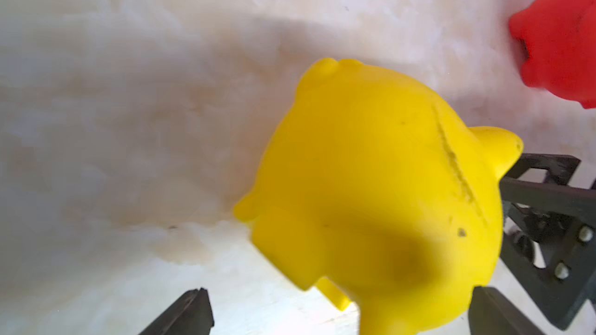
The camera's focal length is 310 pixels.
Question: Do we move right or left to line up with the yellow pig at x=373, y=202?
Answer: right

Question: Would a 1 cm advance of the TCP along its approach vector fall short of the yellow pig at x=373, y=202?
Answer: yes

